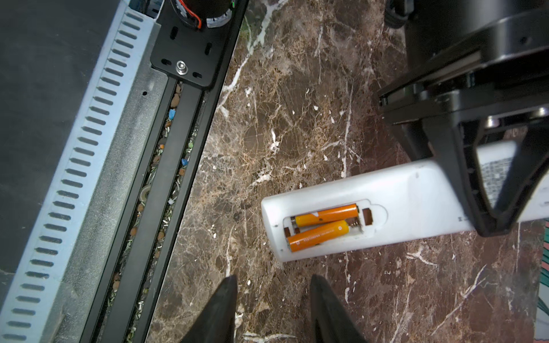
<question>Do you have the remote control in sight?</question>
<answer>Yes</answer>
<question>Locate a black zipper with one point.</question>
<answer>Not found</answer>
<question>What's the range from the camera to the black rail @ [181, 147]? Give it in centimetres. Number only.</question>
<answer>23.2</answer>
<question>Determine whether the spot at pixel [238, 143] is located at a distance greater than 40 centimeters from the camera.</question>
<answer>No</answer>
